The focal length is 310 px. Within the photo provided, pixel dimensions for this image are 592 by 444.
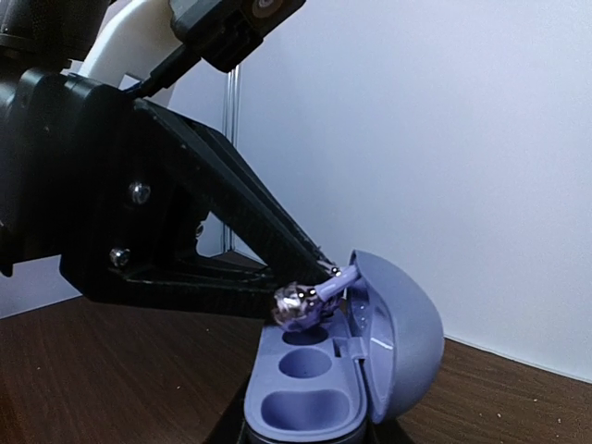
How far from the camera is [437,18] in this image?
0.478m

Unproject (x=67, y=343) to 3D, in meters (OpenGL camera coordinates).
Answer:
(-0.405, -0.215, -0.413)

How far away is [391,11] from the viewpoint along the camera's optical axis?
530 millimetres

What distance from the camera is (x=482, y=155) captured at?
19.08 inches

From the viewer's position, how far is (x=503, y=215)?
0.476 metres

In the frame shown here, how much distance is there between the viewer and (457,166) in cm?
51.8

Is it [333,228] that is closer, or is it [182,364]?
[182,364]

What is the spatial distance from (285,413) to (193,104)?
83.0cm

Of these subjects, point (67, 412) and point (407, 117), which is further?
point (407, 117)

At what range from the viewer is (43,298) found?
1.689ft

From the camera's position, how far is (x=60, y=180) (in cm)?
7.4

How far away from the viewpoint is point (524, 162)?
1.439ft

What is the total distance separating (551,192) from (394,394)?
0.548 meters

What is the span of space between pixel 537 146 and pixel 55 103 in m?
0.596

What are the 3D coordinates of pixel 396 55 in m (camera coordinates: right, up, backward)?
(0.191, 0.329, -0.548)

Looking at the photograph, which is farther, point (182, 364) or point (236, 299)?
point (182, 364)

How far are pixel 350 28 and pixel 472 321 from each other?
664 mm
